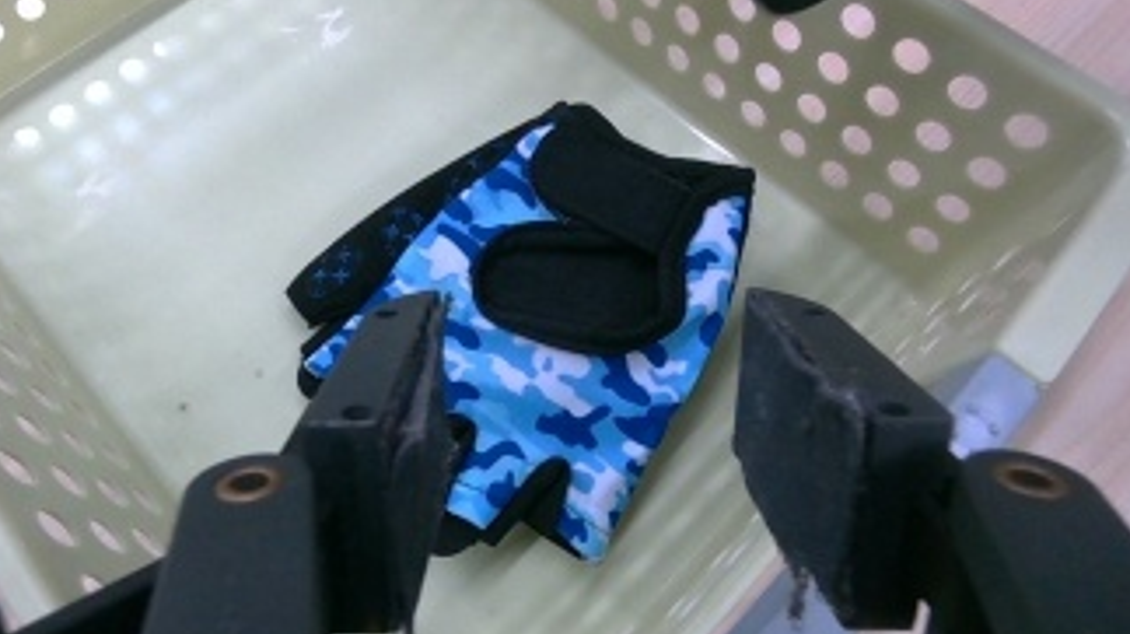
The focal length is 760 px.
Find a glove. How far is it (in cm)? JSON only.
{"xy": [575, 232], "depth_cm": 20.8}
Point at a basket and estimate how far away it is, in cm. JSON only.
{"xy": [134, 68], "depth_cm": 26.1}
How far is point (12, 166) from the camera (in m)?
0.244
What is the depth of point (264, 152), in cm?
24.7
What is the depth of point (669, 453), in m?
0.206
